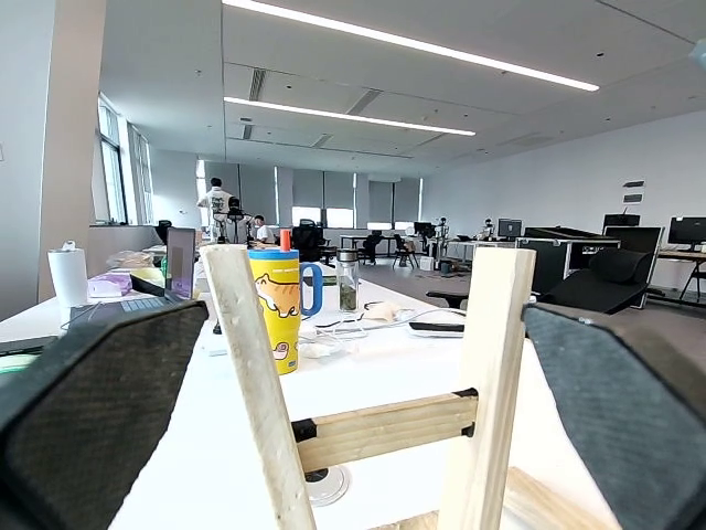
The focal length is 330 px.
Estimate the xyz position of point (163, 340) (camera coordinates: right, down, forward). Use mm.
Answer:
(-42, 11, 71)

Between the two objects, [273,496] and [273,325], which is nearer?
[273,496]

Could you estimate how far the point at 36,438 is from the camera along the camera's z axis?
45 millimetres

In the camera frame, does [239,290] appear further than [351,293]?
No

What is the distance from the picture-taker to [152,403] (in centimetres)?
6.7

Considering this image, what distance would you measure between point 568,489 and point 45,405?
394mm

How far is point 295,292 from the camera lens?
551 mm

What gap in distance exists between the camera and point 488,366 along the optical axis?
204mm

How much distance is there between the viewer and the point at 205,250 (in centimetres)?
14.3

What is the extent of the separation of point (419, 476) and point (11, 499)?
1.119ft

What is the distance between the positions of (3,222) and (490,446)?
95.89 inches

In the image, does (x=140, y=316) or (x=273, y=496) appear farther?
(x=273, y=496)

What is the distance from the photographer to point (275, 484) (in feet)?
0.50

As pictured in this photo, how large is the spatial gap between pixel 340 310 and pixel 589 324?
919 mm

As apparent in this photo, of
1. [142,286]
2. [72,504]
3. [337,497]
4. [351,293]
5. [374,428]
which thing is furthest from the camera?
[142,286]

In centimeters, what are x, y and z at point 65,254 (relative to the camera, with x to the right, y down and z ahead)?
(-85.5, -10.2, 96.9)

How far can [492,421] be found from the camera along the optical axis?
19.8 cm

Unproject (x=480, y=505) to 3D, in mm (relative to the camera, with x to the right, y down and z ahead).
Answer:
(71, 128, 200)

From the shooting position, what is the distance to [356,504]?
0.29m

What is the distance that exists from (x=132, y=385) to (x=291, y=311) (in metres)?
0.49

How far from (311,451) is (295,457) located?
0.054 ft

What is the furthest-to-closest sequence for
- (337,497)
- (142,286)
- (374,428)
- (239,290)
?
(142,286)
(337,497)
(374,428)
(239,290)

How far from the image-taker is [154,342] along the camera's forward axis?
0.07m
